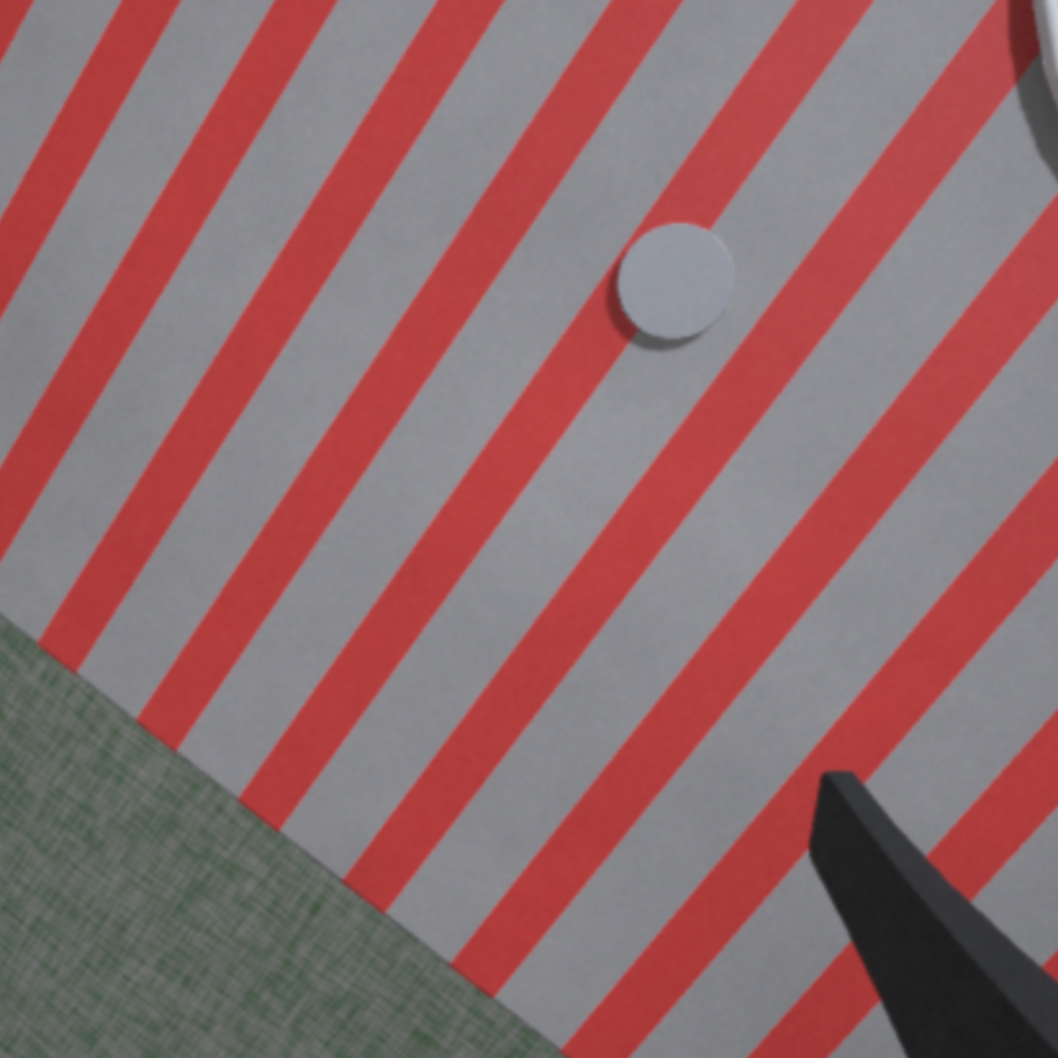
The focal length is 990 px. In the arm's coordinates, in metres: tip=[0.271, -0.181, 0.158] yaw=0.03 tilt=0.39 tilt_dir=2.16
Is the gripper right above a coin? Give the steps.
Coin: at (676, 281)
Spot straight below the gripper: (493, 648)
Gap right in the picture ≈ 0.037 m
Gap up in the picture ≈ 0.072 m
Picture right, in the arm's axes = (cos(yaw), sin(yaw)) = (cos(0.03), sin(0.03)) = (1.000, 0.030)
Picture up, in the arm's axes = (-sin(yaw), cos(yaw)) = (-0.030, 1.000)
Move = gap right × picture right + gap up × picture up = 0.037 × (1.000, 0.030) + 0.072 × (-0.030, 1.000) = (0.035, 0.073) m
Target = tip + move = (0.271, -0.181) + (0.035, 0.073) = (0.306, -0.108) m
Length of the move = √(0.035² + 0.073²) = 0.081 m
Lined up (within 0.02 m)? 0.081 ≥ 0.02, so no
